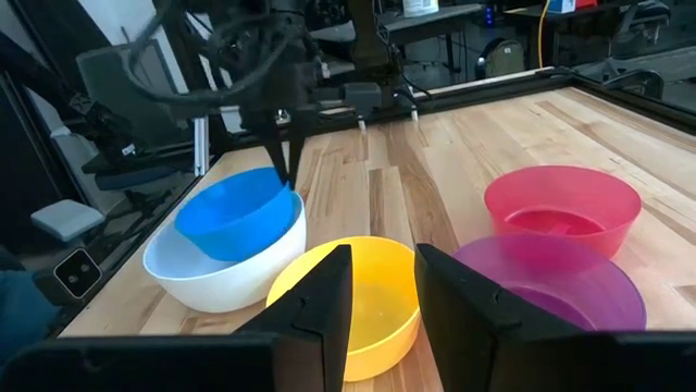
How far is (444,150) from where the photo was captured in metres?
0.55

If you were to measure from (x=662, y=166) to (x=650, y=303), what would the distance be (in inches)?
9.00

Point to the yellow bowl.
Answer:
(359, 294)

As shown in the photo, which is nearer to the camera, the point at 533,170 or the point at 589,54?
the point at 533,170

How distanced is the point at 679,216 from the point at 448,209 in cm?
20.7

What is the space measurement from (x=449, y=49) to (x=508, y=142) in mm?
2461

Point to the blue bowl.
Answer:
(235, 212)

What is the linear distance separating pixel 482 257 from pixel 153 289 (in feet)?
1.10

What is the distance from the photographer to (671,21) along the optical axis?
295.1 cm

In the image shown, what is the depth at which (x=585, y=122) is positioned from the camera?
53.8 cm

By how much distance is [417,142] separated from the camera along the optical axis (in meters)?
0.60

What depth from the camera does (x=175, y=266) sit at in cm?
34.9

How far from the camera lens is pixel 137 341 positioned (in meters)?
0.04

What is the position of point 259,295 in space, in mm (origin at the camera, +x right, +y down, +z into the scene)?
(-85, 89, 319)

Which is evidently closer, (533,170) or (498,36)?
(533,170)

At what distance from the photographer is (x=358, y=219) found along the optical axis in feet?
1.38

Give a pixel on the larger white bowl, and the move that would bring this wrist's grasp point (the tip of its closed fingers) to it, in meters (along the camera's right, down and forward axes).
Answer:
(212, 284), offset (-0.127, 0.053, 0.181)

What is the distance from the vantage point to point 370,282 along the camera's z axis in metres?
0.31

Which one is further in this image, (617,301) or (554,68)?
(554,68)

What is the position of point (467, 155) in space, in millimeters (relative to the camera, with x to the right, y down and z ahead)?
(166, -62, 516)
